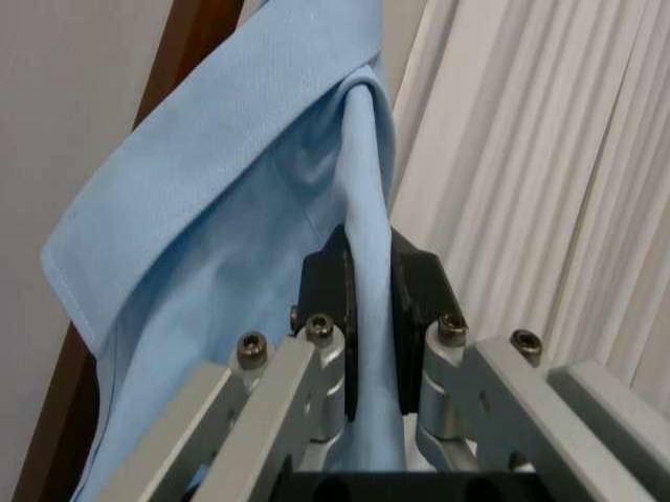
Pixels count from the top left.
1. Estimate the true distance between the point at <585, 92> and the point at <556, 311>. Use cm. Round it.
I get 23 centimeters.
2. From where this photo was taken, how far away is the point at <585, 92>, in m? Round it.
It's about 0.46 meters away.
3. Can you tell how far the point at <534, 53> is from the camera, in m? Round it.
Roughly 0.49 meters from the viewpoint.
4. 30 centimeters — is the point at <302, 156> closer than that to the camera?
yes
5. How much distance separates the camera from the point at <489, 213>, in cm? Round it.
48 centimeters or so.
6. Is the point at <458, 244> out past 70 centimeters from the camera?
no
